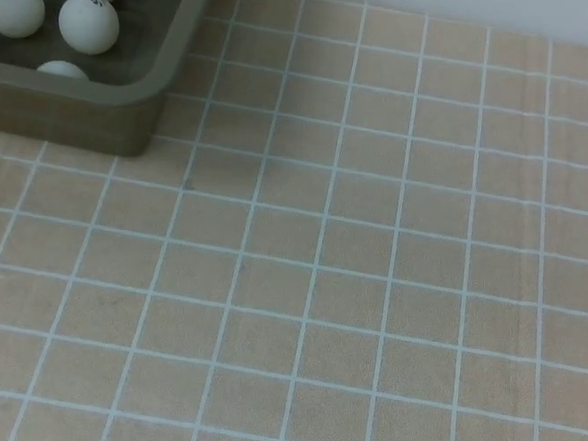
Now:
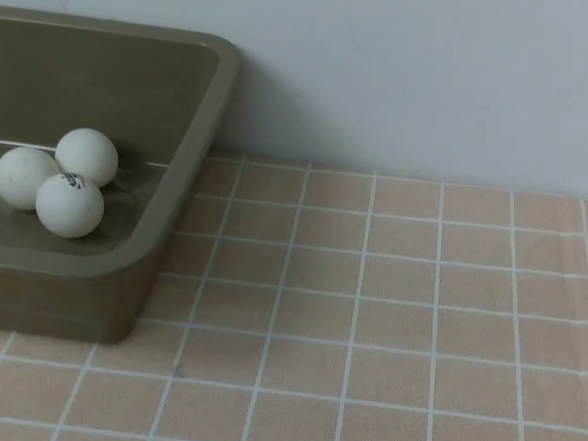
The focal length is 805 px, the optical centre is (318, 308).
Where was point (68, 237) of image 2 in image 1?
[89, 54]
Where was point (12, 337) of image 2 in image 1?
[44, 145]
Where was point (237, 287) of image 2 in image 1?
[238, 110]
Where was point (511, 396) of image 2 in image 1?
[464, 219]
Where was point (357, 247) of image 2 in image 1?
[345, 77]
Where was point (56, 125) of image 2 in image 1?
out of view
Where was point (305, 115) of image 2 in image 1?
out of view
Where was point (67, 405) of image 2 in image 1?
[96, 208]
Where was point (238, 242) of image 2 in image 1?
[239, 67]
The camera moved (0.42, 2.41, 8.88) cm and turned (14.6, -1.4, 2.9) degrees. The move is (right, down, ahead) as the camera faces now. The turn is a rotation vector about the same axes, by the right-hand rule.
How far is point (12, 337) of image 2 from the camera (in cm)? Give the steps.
In image 1: (44, 145)
Lens distortion: small
Corrected for the turn = (44, 145) rotated by (-14.6, 1.4, -2.9) degrees = (68, 366)
Shift in x = 68 - 12 = 56 px
Pixels from centre = 68 - 318 = -250 px
Depth = (focal length * move right - pixels from centre * move ahead) / shift = (805 * 0.42 - (-250) * 8.88) / 56 = (338.1 - (-2220)) / 56 = 2558.1 / 56 = 45.7 cm
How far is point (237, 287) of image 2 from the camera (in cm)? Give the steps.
In image 1: (238, 110)
Lens distortion: small
Corrected for the turn = (238, 110) rotated by (-14.6, 1.4, -2.9) degrees = (255, 323)
Shift in y = 323 - 287 = 36 px
Pixels from centre = 323 - 308 = 15 px
Depth = (focal length * move down - pixels from centre * move ahead) / shift = (805 * 2.41 - 15 * 8.88) / 36 = (1940.05 - 133.2) / 36 = 1806.85 / 36 = 50.2 cm
